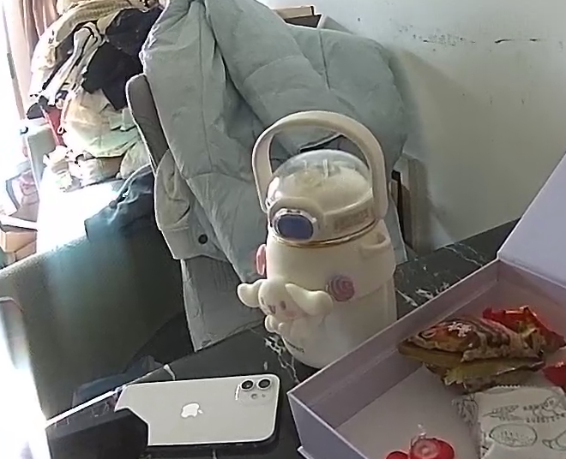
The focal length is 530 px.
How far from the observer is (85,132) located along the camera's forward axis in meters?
2.188

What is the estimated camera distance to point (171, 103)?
902 mm

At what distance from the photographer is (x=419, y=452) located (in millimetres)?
294

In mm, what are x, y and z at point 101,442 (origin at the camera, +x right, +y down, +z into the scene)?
(-55, 57, 136)

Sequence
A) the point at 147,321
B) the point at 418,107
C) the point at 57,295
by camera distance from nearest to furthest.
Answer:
the point at 418,107, the point at 57,295, the point at 147,321

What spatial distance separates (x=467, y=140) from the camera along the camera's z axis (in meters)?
0.901

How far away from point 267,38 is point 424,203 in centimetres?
47.6

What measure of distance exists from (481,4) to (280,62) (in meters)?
0.365

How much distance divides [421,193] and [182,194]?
1.621 ft

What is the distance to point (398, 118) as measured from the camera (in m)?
1.005

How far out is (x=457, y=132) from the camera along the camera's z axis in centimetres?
92.3

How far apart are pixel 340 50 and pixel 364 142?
2.489 feet

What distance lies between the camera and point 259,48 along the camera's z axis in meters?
0.944

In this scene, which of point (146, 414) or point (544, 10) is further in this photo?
point (544, 10)

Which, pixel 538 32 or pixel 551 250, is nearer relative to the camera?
pixel 551 250

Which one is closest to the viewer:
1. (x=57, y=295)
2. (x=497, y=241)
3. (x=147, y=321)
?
(x=497, y=241)

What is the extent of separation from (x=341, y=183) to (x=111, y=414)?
0.251m

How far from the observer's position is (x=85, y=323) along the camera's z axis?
45.53 inches

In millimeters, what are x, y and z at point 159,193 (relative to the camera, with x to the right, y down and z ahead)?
(-230, -72, 956)

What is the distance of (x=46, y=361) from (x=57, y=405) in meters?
0.114

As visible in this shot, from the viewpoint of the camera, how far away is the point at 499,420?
28.5cm

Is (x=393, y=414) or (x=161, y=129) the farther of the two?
(x=161, y=129)

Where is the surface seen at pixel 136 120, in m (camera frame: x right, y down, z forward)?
(-0.273, -0.203, 0.930)
